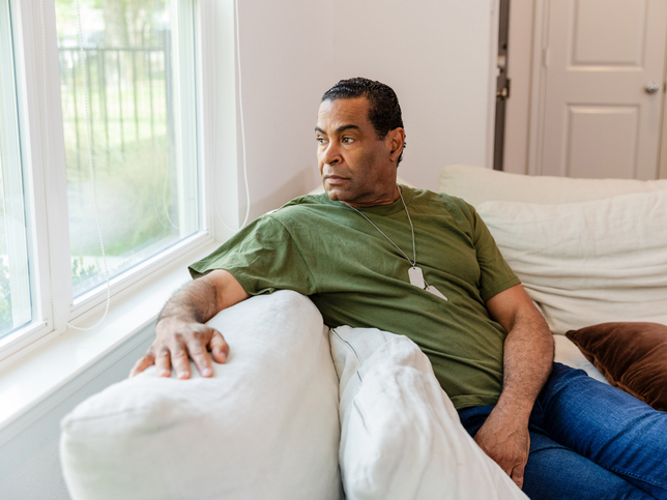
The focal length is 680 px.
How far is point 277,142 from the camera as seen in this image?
2.18 meters

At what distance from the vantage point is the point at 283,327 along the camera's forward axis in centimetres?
109

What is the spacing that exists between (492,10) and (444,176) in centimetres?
105

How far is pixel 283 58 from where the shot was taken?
2.19m

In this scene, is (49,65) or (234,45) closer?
(49,65)

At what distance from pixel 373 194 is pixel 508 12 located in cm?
271

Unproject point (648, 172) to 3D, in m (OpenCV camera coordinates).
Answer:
(1.82, -0.45, 3.89)

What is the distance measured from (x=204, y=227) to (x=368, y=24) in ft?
4.25

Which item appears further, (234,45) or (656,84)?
(656,84)

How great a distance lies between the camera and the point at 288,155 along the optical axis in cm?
231

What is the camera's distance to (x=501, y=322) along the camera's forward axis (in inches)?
60.3

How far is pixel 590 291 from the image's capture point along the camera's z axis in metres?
1.77

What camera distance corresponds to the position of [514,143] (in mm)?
4012

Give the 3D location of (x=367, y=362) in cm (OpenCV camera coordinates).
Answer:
(6, 19, 112)

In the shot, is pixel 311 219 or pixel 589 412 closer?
pixel 589 412

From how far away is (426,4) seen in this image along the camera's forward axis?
2.74 meters

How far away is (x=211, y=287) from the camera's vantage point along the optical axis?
123 centimetres

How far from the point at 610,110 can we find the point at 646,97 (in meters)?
0.20

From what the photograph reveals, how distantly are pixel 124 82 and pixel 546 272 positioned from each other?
115 cm

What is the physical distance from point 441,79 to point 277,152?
0.96m

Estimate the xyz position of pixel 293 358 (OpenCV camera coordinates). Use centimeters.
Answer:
(-6, 16, 101)

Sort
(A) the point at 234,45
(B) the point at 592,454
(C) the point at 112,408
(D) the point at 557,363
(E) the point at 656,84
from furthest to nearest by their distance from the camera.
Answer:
(E) the point at 656,84 → (A) the point at 234,45 → (D) the point at 557,363 → (B) the point at 592,454 → (C) the point at 112,408

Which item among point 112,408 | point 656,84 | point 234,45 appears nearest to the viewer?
point 112,408
